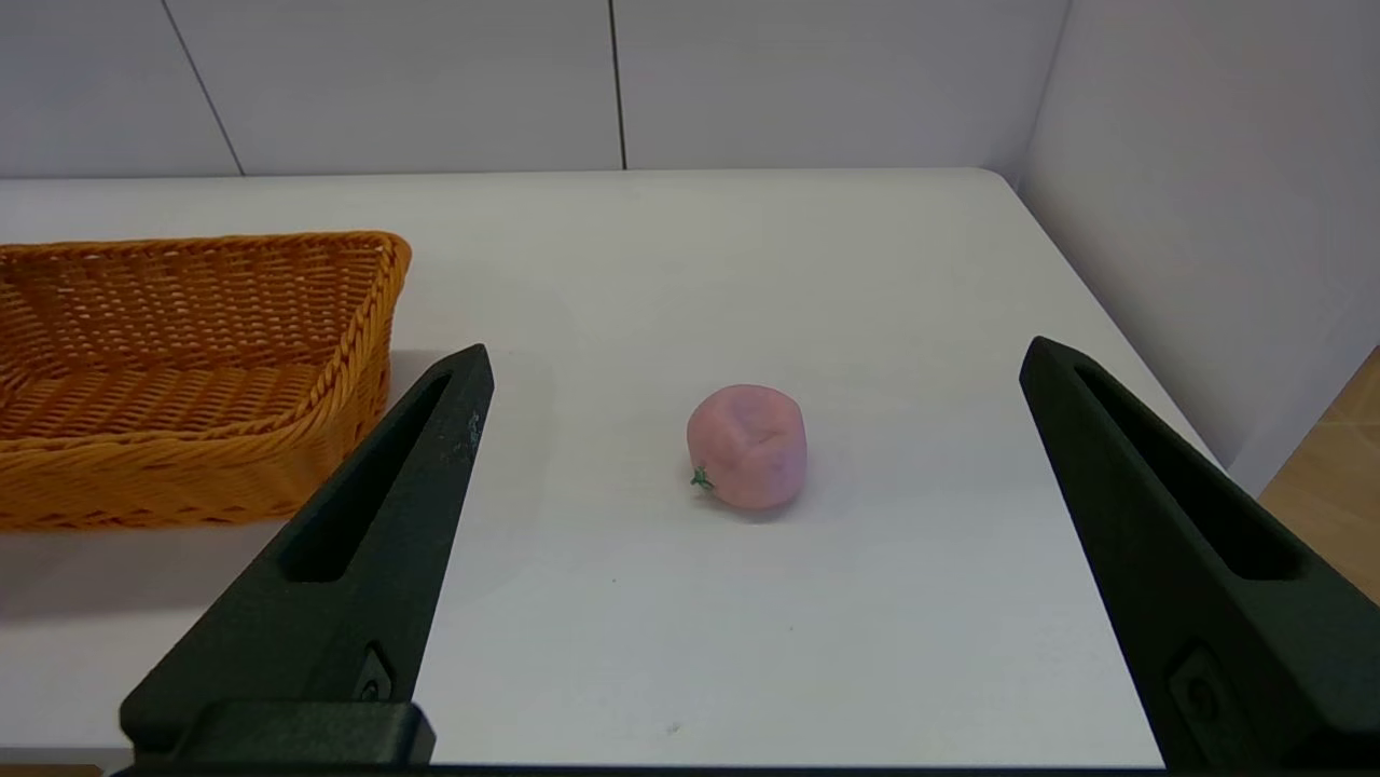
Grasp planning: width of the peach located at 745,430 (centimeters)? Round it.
6
